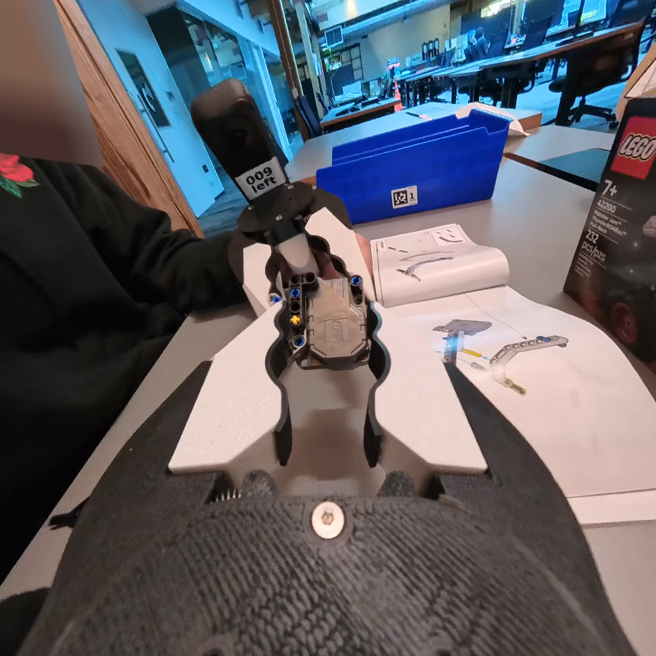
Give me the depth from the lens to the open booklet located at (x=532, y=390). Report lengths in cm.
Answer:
Roughly 16.0 centimeters.
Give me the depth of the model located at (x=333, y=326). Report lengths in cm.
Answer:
Roughly 14.0 centimeters.
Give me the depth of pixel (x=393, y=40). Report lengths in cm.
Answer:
Roughly 483.7 centimeters.
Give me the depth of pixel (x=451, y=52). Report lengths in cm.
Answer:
Roughly 461.4 centimeters.
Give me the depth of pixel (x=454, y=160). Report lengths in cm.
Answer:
Roughly 40.6 centimeters.
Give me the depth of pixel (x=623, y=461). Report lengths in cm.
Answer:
Roughly 14.0 centimeters.
